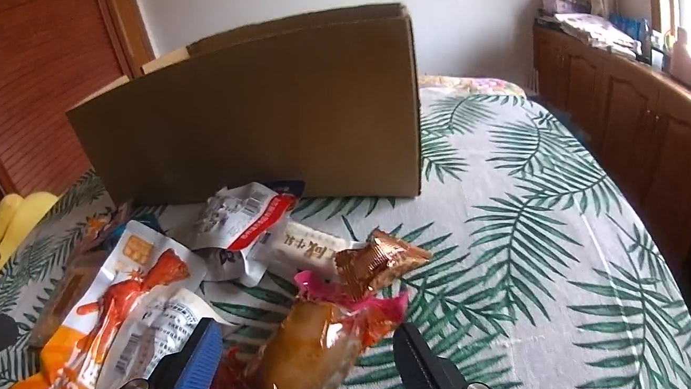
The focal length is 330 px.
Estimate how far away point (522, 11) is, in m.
1.256
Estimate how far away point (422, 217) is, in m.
0.198
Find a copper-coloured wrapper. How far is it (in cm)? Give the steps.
Location: (366, 269)
Edges: (370, 241), (393, 280)
Apparent size = sqrt((393 - 370)^2 + (280 - 241)^2) = 45 px
Physical size ≈ 2.2 cm
Distance = focal length * physical size / apparent size = 330 * 2.2 / 45 = 16.1 cm
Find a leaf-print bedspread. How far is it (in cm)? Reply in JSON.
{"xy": [548, 290], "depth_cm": 13.5}
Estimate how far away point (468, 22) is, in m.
1.425
